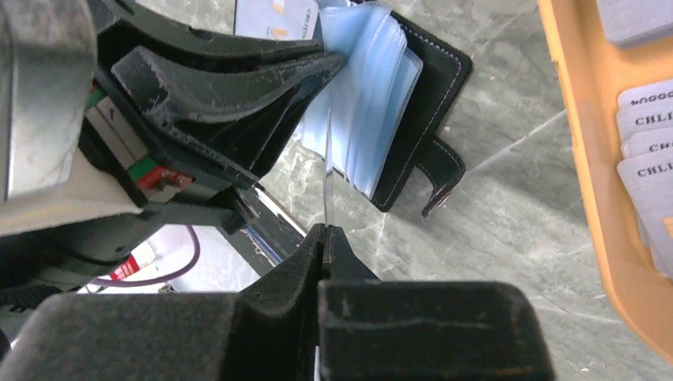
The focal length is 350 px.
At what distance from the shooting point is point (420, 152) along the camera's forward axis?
0.181 metres

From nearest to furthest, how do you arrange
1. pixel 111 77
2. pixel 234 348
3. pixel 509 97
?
pixel 234 348, pixel 111 77, pixel 509 97

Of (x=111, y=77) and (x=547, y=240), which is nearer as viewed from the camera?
(x=111, y=77)

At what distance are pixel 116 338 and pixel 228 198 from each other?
138mm

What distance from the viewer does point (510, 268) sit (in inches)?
6.99

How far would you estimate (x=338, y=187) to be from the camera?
244mm

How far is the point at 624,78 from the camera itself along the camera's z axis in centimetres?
11.2

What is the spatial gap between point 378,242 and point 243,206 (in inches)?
4.12

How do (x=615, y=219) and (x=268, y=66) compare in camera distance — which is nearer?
(x=615, y=219)

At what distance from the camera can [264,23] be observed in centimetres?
20.5

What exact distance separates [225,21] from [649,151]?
0.257 m

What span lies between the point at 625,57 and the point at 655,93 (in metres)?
0.015

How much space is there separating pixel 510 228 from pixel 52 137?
175mm

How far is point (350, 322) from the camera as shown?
0.031 meters

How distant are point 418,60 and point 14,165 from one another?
0.470 feet

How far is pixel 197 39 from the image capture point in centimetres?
12.6

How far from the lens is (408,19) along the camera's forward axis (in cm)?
16.0

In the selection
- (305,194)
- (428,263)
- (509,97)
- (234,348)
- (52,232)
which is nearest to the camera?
(234,348)

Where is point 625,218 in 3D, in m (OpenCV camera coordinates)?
(0.105, 0.010, 0.123)

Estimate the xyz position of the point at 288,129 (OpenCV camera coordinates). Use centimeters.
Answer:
(-2.6, -3.3, 18.7)

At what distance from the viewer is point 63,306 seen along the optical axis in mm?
33

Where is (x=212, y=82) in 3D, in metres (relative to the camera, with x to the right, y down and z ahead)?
(-0.041, -0.036, 0.115)

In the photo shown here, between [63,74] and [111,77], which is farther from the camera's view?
[111,77]
